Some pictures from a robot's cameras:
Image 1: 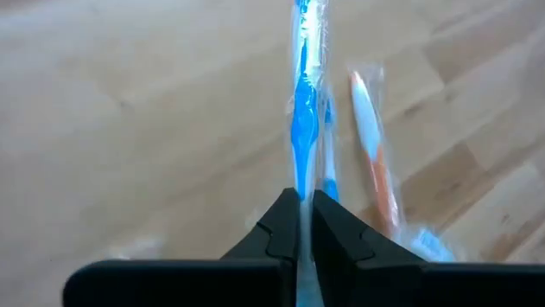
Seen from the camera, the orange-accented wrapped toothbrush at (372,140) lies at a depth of 20 cm.
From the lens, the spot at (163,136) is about 17 cm away.
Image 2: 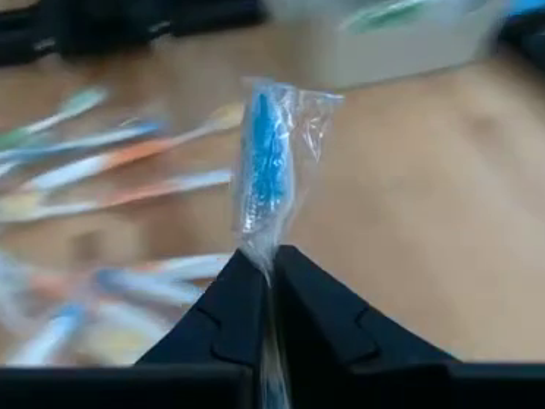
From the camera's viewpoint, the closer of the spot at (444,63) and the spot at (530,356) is the spot at (530,356).
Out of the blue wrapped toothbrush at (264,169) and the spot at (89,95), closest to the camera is the blue wrapped toothbrush at (264,169).
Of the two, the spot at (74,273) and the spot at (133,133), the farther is the spot at (133,133).
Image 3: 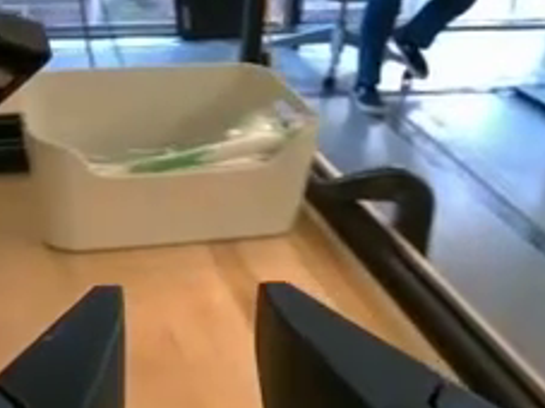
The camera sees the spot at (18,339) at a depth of 41 cm.
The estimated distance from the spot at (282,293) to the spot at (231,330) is 35 cm.
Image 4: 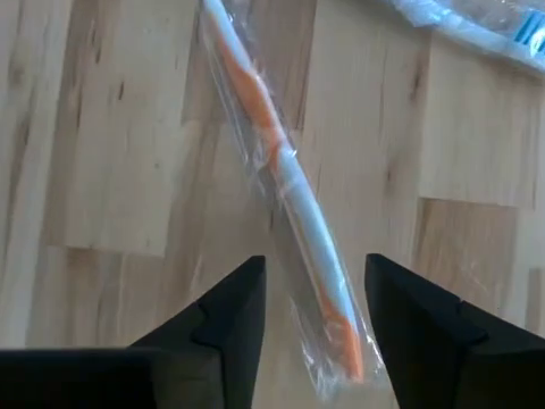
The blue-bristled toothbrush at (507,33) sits 13 cm from the camera.
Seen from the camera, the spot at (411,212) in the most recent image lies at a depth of 13 cm.
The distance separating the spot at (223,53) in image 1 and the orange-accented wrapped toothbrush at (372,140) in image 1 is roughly 12 cm.
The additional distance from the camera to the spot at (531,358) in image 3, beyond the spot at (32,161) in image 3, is 145 cm.
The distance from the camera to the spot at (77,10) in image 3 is 362 cm.
